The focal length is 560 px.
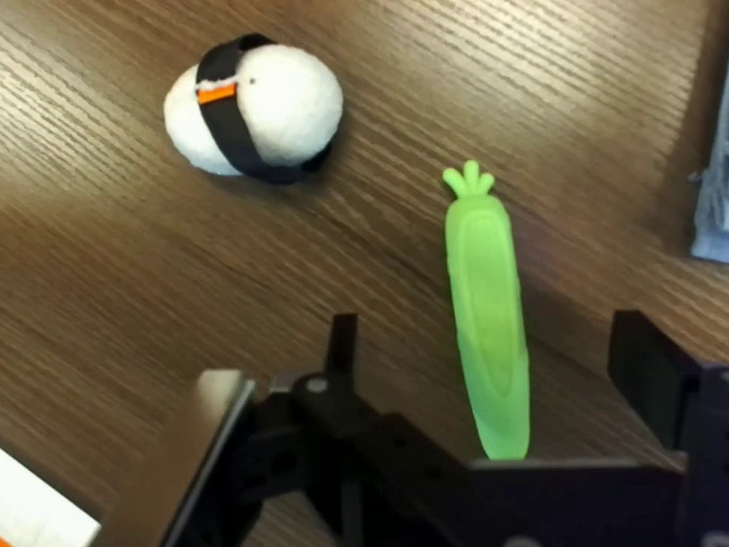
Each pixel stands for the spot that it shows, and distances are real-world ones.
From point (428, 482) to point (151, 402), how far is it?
17.1cm

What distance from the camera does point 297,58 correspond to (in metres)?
0.173

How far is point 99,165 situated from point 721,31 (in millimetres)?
220

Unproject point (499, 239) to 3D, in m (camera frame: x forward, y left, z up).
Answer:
(0.167, -0.041, 0.010)

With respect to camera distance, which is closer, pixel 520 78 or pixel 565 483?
pixel 565 483

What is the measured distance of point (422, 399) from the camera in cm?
20.1

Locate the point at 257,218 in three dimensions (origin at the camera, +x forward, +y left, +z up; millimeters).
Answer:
(206, 39, 20)

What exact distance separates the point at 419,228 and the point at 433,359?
0.047 metres

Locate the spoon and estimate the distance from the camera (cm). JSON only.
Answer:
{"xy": [489, 304], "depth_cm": 16.9}

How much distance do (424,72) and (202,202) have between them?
0.305ft

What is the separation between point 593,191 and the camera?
18.0 cm

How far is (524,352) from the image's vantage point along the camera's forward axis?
17.0 cm

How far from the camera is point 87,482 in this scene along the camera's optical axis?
0.234 m

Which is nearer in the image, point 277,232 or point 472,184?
point 472,184

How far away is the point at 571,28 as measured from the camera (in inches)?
6.92

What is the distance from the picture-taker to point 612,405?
0.187 m

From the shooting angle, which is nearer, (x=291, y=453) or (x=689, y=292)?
(x=291, y=453)

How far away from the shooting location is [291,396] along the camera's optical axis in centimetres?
11.6
